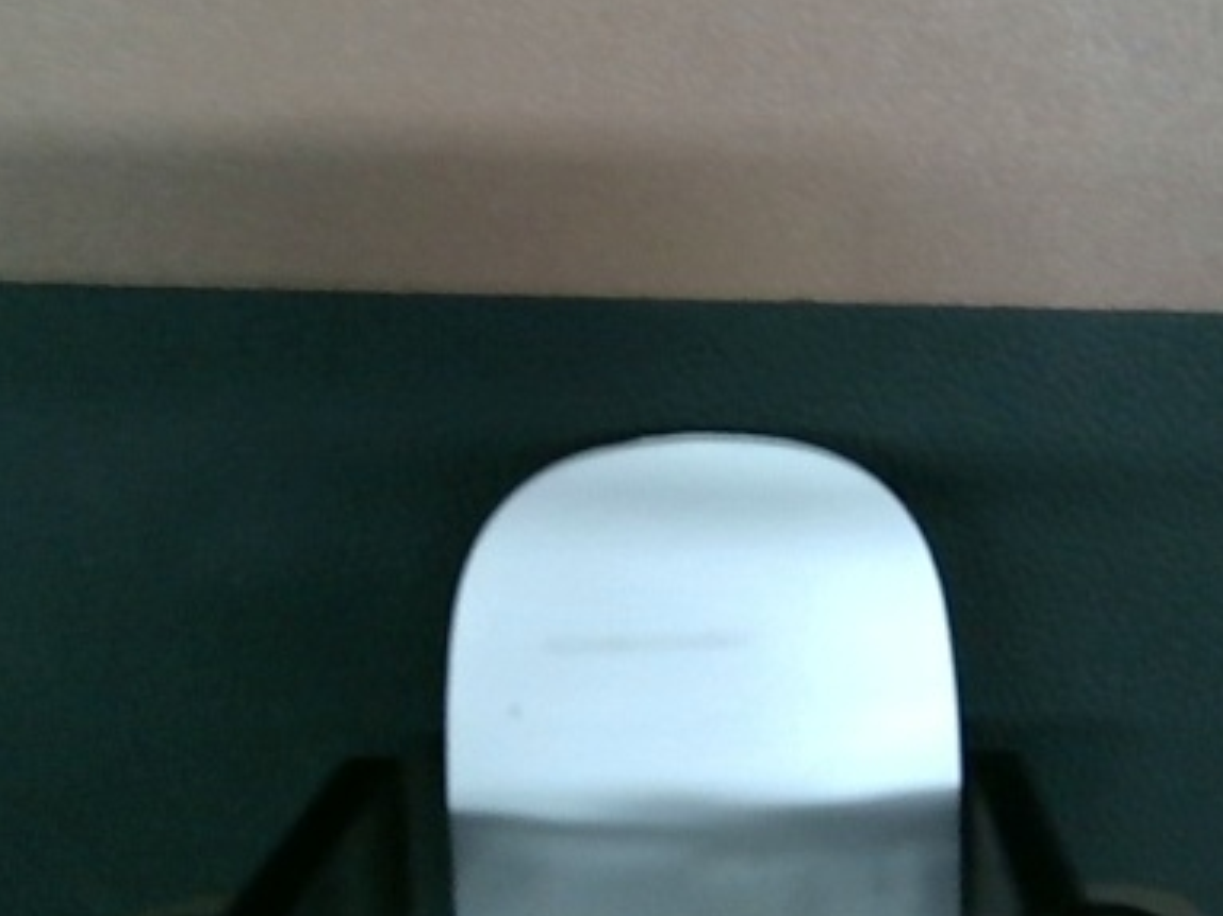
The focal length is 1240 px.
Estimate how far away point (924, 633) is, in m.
0.142
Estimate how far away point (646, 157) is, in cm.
14.4
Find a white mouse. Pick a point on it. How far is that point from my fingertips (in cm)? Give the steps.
Where the fingertips would meet: at (685, 800), depth ≈ 16.4 cm
White mouse: at (707, 703), depth ≈ 14.0 cm
Forward = object depth - fingertip depth = 14.0 - 16.4 = -2.4 cm
Right of the fingertips ≈ 0.4 cm
Down from the fingertips ≈ -2.0 cm
Straight-line distance = sqrt(forward^2 + right^2 + down^2) = sqrt((-2.4)^2 + 0.4^2 + (-2.0)^2) = 3.1 cm
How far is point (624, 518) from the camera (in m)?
0.140
